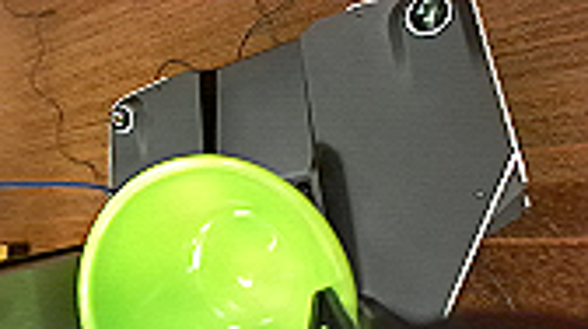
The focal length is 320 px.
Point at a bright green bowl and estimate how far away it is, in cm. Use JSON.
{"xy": [211, 253], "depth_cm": 15.7}
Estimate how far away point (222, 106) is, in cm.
56.5
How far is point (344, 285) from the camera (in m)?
0.12
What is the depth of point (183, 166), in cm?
13.0
